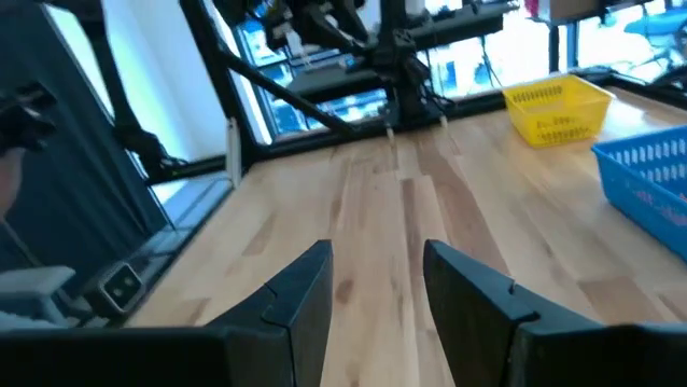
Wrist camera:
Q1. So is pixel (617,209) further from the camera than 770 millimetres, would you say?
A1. no

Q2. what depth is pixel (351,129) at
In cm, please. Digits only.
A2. 73.6

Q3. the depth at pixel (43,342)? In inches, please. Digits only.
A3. 1.4

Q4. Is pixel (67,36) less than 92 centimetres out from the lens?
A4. no

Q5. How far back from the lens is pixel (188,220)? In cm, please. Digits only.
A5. 59.3

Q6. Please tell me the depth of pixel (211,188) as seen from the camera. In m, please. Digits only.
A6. 0.704

